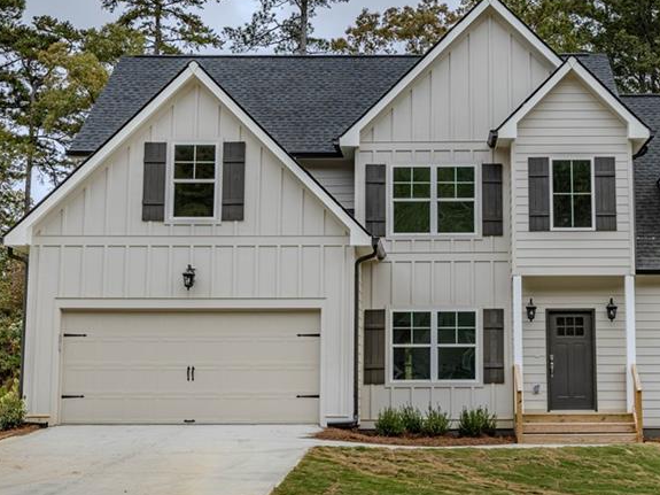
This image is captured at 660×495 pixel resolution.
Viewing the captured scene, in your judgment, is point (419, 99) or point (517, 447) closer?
point (517, 447)

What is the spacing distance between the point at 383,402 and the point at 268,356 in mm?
2289

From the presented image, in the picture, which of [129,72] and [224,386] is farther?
[129,72]

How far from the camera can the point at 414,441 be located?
51.5 ft

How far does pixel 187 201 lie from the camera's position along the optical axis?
17.0 m

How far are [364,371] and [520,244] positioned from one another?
362cm

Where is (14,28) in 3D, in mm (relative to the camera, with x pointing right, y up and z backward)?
(-11711, 8183, -36834)

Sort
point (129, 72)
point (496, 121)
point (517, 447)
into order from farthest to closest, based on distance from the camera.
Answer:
point (129, 72) > point (496, 121) > point (517, 447)

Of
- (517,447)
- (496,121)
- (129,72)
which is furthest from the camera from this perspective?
(129,72)

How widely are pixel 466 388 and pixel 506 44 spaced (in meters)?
6.58

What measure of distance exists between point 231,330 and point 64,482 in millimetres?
5128

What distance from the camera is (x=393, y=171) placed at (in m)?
17.9

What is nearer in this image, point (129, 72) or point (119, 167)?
point (119, 167)

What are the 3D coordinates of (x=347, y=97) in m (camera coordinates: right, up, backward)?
(0.37, 3.21, -20.49)

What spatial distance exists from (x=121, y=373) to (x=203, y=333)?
1566 mm

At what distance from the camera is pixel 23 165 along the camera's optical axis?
34.7m

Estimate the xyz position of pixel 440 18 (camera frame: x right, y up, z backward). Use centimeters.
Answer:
(420, 872, -3628)

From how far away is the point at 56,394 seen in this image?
16796 mm

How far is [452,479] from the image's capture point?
12.6 m

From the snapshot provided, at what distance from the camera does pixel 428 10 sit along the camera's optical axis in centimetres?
3687

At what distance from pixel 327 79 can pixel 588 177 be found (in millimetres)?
6797

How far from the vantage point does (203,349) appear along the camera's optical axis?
16912 millimetres

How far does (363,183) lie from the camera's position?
59.0ft
